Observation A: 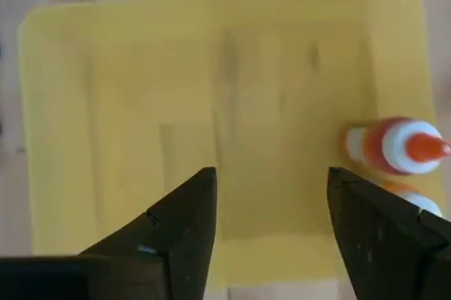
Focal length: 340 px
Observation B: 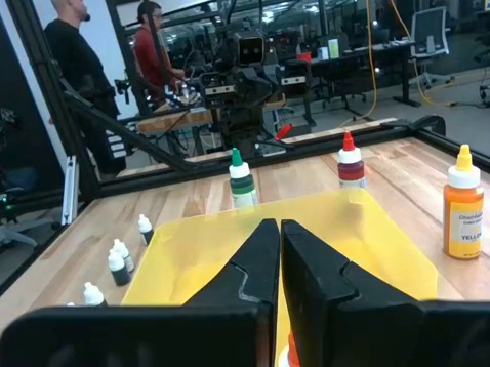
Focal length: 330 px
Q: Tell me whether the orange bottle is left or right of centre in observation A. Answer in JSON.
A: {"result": "right"}
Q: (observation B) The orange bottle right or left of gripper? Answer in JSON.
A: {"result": "right"}
